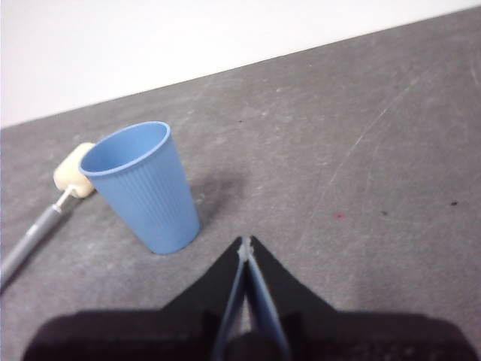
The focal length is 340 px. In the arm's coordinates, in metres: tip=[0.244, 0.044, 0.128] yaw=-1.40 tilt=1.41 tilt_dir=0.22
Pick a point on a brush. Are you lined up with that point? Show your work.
Brush: at (52, 207)
Going straight down, the gripper lands: below the image
Offset right in the image ≈ -0.272 m
Offset up in the image ≈ 0.244 m
Image right, in the arm's axes = (cos(yaw), sin(yaw)) = (cos(-1.40), sin(-1.40)) = (0.170, -0.985)
Image up, in the arm's axes = (-sin(yaw), cos(yaw)) = (0.985, 0.170)
Move = offset right · image right + offset up · image up = -0.272 · (0.170, -0.985) + 0.244 · (0.985, 0.170) = (0.194, 0.309) m
New position = tip + move = (0.244, 0.044) + (0.194, 0.309) = (0.438, 0.353) m
Distance to move = √(0.194² + 0.309²) = 0.365 m
Lined up (within 0.02 m)? 0.365 ≥ 0.02, so no
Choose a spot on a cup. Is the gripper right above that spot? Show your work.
Cup: at (143, 185)
Going straight down, the gripper lands: below the image
Offset right in the image ≈ -0.093 m
Offset up in the image ≈ 0.130 m
Image right, in the arm's axes = (cos(yaw), sin(yaw)) = (cos(-1.40), sin(-1.40)) = (0.170, -0.985)
Image up, in the arm's axes = (-sin(yaw), cos(yaw)) = (0.985, 0.170)
Move = offset right · image right + offset up · image up = -0.093 · (0.170, -0.985) + 0.130 · (0.985, 0.170) = (0.112, 0.114) m
New position = tip + move = (0.244, 0.044) + (0.112, 0.114) = (0.356, 0.158) m
Distance to move = √(0.112² + 0.114²) = 0.160 m
Lined up (within 0.02 m)? 0.160 ≥ 0.02, so no
